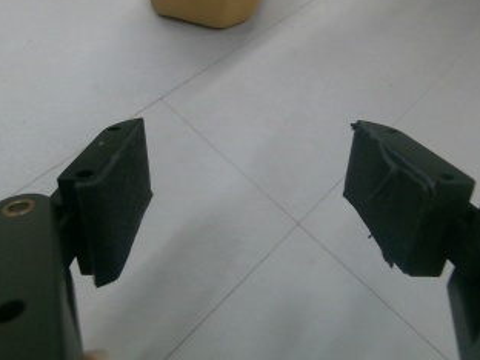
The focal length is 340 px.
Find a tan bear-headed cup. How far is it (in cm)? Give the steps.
Pixel: (216, 10)
Endpoints: (156, 9), (254, 9)
Size in the image = 254 − 156 = 98 px
Physical size ≈ 5.7 cm
Distance = focal length × physical size / size in the image = 340 × 5.7 / 98 = 19.8 cm
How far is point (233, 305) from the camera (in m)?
0.125
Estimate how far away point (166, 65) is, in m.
0.183
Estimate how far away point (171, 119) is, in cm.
16.6
